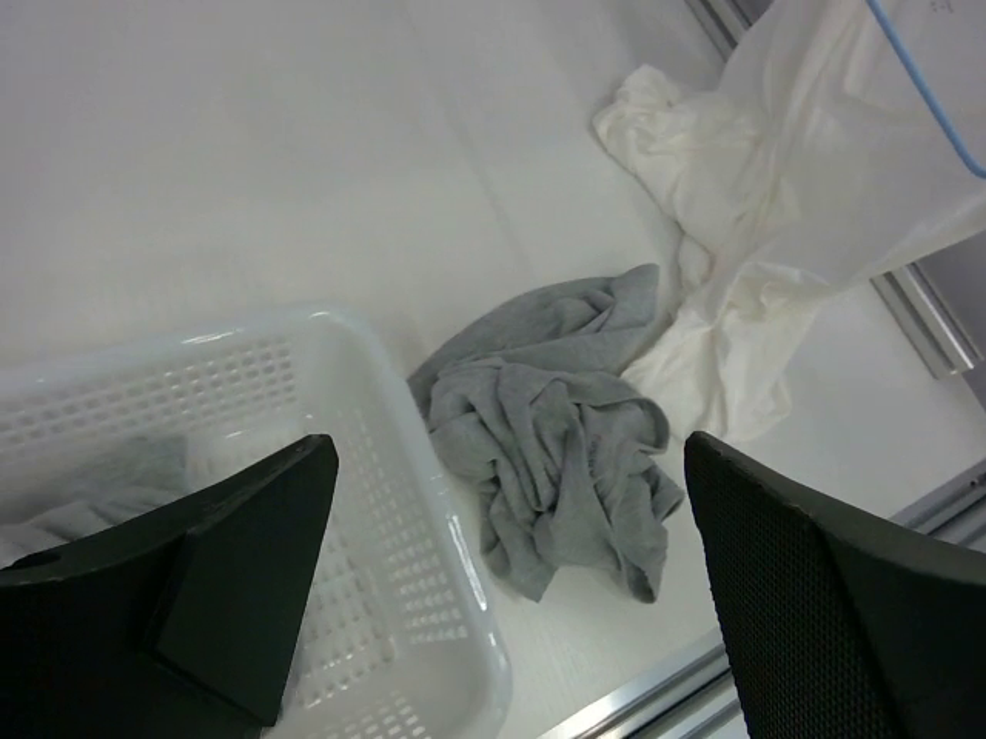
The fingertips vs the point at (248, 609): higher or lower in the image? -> Higher.
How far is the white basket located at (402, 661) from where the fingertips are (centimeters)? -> About 29.7 cm.
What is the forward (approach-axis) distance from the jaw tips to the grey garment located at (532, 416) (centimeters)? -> About 15.2 cm.
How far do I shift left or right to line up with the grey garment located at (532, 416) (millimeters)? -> Right by 18 mm.
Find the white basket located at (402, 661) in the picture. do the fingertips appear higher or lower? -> Higher.
